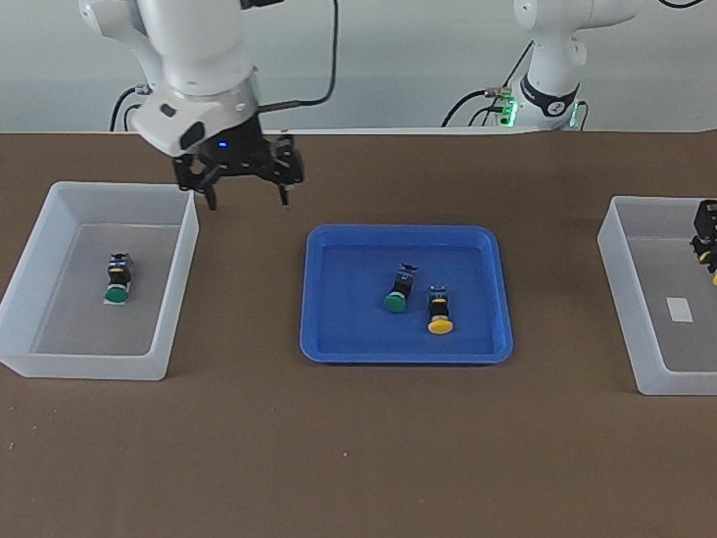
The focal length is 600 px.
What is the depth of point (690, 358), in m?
0.960
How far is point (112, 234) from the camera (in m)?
1.079
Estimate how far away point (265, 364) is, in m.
0.942
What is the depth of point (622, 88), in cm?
199.4
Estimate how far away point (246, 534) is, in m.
0.798
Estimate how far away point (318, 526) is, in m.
0.805
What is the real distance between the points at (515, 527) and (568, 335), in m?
0.317
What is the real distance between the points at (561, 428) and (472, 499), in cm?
17.4
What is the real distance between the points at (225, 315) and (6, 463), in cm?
36.5
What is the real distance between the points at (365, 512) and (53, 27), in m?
1.608
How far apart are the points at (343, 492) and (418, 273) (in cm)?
37.8
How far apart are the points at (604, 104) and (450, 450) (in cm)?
157.2
